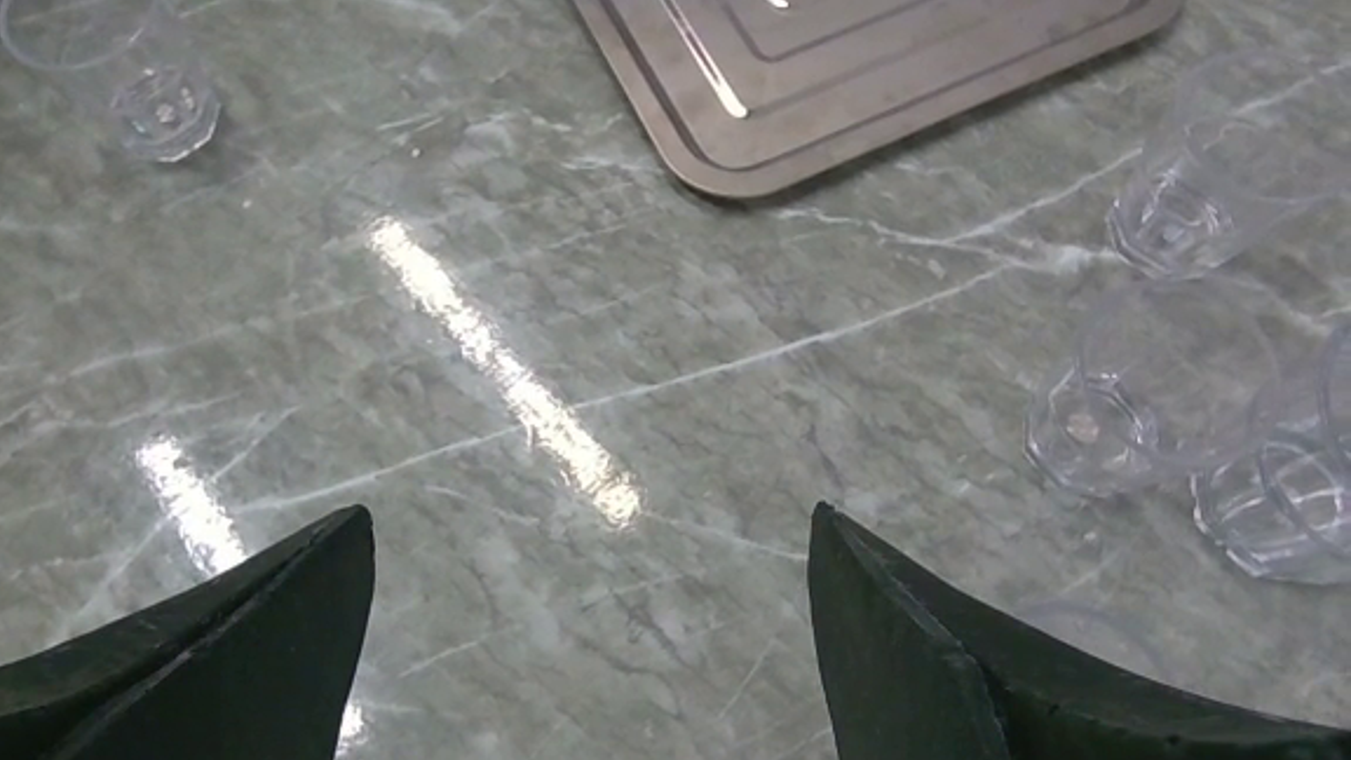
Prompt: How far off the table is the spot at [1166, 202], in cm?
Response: Its height is 0.0cm.

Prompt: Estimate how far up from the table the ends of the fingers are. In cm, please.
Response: The tips are 19.9cm up.

